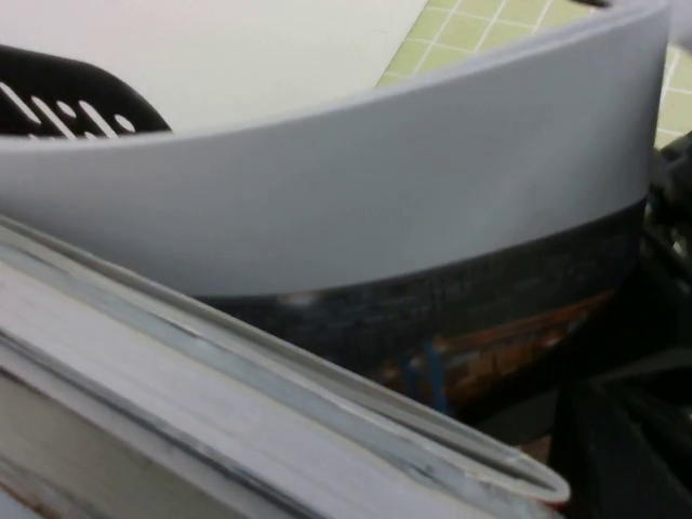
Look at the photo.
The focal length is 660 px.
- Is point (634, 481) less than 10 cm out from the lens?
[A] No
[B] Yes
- B
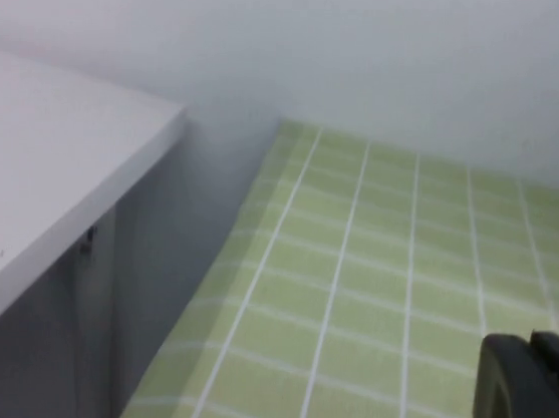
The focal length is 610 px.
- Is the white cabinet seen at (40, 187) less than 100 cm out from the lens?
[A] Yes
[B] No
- A
